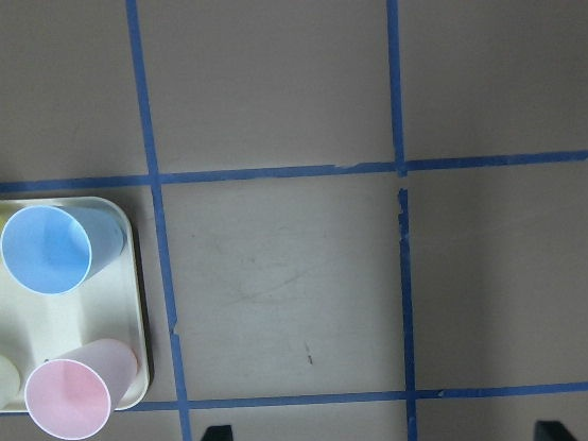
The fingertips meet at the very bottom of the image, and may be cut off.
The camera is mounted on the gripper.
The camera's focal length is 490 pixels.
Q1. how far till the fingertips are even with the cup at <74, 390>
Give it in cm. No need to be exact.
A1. 31 cm

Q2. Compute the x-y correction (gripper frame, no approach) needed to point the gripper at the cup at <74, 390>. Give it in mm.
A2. left by 277 mm, down by 109 mm

